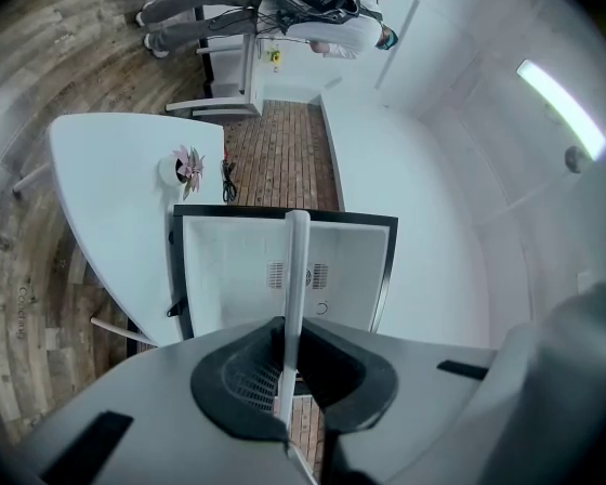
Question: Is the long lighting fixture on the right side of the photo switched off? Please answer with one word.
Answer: No

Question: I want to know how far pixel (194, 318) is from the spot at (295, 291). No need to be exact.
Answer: 0.32 metres

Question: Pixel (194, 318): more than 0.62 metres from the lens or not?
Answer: no

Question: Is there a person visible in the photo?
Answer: Yes, a person is partly visible near the top edge of the photo.

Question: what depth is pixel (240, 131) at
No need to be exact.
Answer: 1.31 metres

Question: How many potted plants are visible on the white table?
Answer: One potted plant

